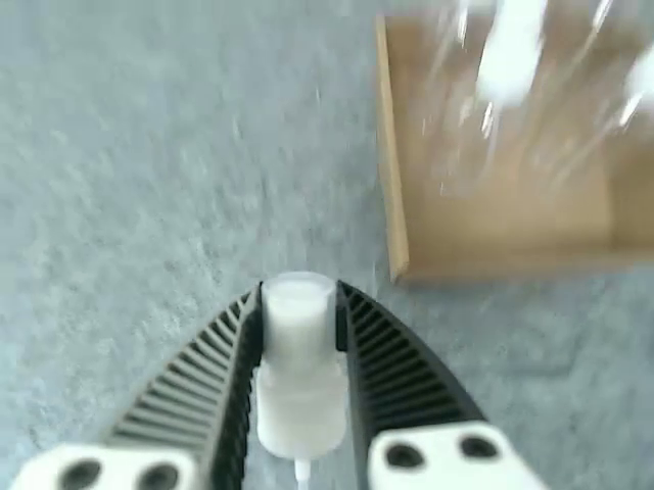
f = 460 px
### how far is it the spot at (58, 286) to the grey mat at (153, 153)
109mm

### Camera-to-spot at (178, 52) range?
349mm

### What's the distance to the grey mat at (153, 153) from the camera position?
326mm

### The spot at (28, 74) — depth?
347mm

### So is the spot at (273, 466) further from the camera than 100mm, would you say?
Yes

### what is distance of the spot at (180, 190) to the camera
316mm

